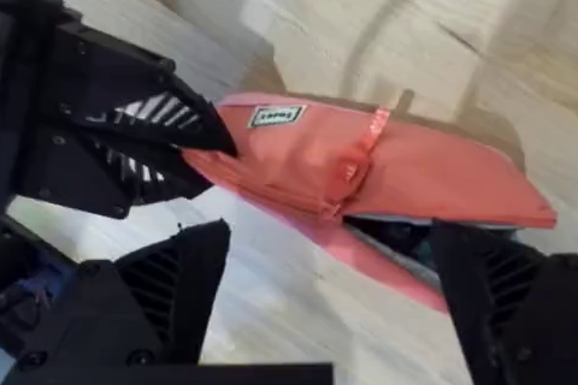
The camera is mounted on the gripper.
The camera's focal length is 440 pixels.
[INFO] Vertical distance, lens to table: 295 millimetres
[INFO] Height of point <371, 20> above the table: 0 millimetres
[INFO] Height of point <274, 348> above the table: 0 millimetres
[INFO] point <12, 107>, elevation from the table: 151 millimetres
